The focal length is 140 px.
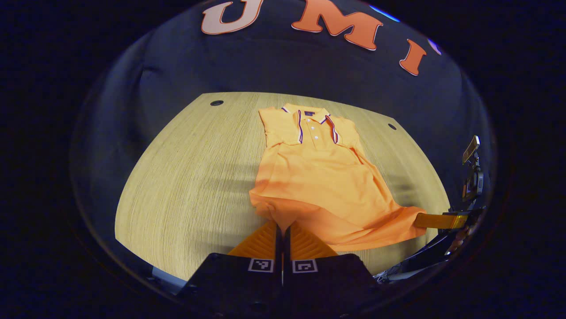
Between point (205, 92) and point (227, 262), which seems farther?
point (205, 92)

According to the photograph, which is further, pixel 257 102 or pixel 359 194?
pixel 257 102

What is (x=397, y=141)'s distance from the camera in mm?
447

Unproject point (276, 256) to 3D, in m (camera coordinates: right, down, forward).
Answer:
(-0.005, 0.074, 0.079)

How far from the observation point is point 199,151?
0.301m

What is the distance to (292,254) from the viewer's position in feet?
0.266

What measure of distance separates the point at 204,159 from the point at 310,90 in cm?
57.4

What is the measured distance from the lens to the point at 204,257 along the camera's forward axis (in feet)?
0.493

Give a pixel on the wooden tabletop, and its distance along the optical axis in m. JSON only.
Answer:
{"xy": [185, 177], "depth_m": 0.246}

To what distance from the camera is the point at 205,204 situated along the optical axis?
0.218m

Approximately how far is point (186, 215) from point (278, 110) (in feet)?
1.461

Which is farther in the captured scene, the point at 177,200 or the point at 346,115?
the point at 346,115

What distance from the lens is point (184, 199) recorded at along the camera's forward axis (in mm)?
214

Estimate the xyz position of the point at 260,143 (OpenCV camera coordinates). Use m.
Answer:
(-0.057, -0.053, 0.343)

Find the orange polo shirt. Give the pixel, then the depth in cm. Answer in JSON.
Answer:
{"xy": [320, 177], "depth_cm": 27.8}

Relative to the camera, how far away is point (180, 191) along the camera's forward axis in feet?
0.729

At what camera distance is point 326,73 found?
497 mm

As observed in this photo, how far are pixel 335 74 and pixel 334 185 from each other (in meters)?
0.566

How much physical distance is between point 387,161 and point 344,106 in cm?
40.1
